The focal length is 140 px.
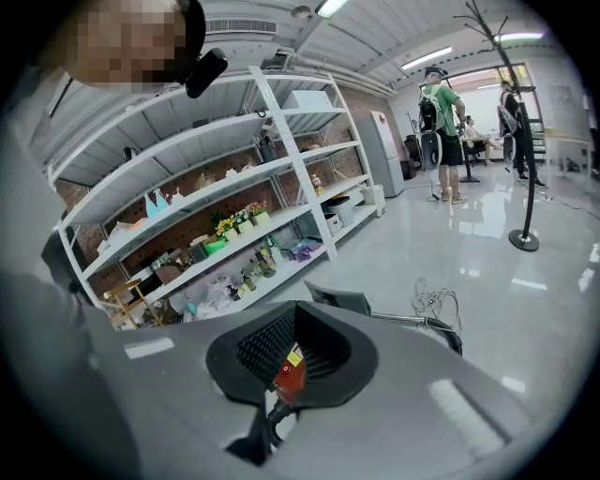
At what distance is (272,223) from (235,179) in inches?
16.37

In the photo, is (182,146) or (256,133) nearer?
(182,146)

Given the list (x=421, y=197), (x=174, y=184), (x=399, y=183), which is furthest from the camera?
(x=399, y=183)

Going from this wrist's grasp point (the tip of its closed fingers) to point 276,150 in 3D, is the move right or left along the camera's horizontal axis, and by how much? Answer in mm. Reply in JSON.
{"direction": "left", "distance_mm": 176}

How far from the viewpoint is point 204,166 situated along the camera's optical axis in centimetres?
123.4

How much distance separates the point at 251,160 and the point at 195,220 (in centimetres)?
90.5

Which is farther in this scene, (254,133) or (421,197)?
(421,197)

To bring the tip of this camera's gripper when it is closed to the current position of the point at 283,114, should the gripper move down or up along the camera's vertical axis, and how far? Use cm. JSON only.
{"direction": "up", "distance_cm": 106.1}

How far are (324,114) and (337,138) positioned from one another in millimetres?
942

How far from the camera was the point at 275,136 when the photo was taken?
1487mm

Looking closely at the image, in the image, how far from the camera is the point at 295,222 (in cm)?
176.4

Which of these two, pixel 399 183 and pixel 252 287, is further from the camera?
pixel 399 183

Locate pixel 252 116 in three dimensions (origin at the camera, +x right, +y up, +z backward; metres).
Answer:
(-0.344, 0.881, -0.825)

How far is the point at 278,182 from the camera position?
1593mm

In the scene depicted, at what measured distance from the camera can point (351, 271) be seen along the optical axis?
112.3 centimetres

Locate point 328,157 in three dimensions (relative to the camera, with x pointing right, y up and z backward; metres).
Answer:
(0.433, 1.196, -1.957)

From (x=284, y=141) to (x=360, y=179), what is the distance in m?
0.964

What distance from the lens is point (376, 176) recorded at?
225.4 centimetres

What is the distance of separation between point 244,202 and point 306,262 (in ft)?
3.089

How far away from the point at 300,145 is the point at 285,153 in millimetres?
279

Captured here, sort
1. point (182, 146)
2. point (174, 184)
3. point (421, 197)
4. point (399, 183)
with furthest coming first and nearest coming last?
1. point (399, 183)
2. point (421, 197)
3. point (174, 184)
4. point (182, 146)

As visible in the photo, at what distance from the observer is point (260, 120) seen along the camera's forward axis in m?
0.904

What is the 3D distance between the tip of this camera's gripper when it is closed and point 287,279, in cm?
131.5

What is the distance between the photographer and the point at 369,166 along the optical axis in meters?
2.237

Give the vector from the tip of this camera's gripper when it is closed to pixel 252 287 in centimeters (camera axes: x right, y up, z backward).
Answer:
(-36.4, -34.0, -94.9)

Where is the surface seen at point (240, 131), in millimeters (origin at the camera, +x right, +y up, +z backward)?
(-482, 860, -951)

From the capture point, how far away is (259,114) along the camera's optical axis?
32.97 inches
